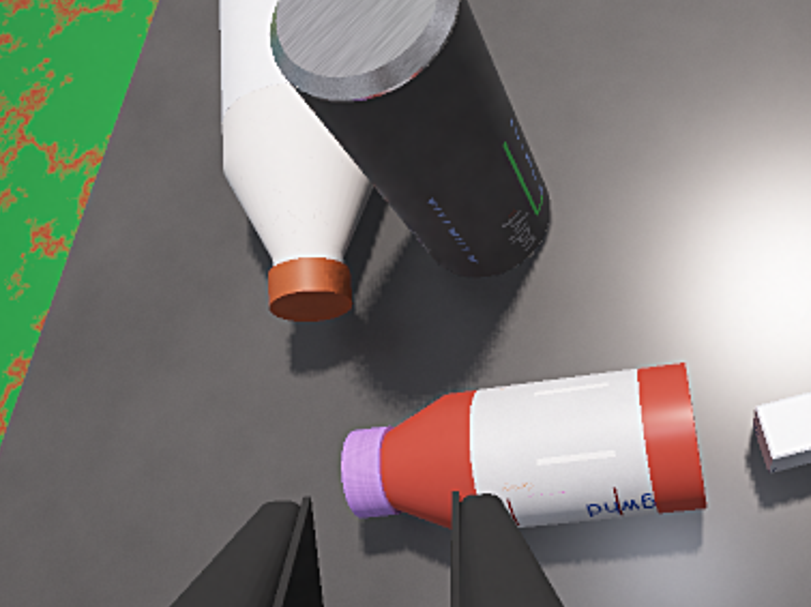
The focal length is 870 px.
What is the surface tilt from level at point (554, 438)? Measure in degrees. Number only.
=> 2
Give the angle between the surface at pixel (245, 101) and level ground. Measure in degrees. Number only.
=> 18
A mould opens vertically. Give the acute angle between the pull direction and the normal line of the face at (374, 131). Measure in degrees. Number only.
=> 90
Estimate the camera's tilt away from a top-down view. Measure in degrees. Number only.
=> 28
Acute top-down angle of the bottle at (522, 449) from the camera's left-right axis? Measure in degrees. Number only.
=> 2
